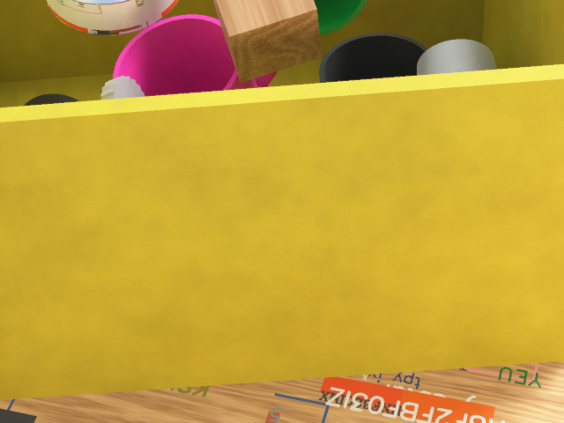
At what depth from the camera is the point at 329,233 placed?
621mm

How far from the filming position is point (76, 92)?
90.3cm

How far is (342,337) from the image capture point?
0.686 metres

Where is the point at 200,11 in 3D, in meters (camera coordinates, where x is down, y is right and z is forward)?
(-0.145, -0.059, 0.874)

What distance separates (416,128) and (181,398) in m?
0.240

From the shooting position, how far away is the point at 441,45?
70.5 cm

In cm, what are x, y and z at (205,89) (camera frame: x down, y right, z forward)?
(-7.7, -4.8, 76.5)

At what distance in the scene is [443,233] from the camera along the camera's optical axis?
624 mm

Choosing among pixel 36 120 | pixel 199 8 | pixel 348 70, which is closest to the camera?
pixel 36 120

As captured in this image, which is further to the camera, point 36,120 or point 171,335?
point 171,335

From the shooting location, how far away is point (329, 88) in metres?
0.557

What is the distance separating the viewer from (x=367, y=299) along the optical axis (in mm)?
661

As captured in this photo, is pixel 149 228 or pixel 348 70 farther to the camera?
pixel 348 70

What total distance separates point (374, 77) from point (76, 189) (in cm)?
27.6

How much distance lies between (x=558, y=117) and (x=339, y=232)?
12.6 centimetres

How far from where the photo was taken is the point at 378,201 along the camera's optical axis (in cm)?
60.5

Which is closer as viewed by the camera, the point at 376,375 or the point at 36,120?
the point at 36,120

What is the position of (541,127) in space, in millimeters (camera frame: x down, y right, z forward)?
(-40, 123, 571)

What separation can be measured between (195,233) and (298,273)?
0.063 metres

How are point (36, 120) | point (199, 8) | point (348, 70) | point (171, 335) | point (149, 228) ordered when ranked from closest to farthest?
point (36, 120) < point (149, 228) < point (171, 335) < point (348, 70) < point (199, 8)

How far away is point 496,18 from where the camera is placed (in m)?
0.827

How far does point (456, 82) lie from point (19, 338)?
29.0cm

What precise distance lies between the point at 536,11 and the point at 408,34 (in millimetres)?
221
